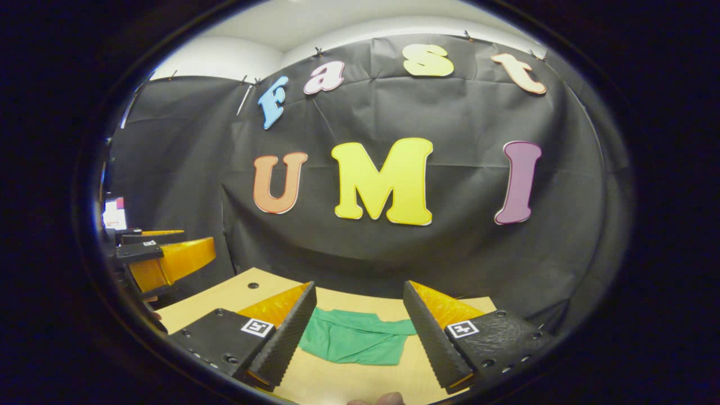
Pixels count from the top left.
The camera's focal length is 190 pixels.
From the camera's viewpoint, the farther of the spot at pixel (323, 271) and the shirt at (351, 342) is the spot at pixel (323, 271).
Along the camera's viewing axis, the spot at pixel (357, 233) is 25.6 inches out.
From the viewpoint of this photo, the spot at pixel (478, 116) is 16.6 inches away.
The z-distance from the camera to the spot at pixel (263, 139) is 30.1 inches.
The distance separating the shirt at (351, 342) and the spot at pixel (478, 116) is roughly 34.9 inches.
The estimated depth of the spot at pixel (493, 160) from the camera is 16.8 inches.
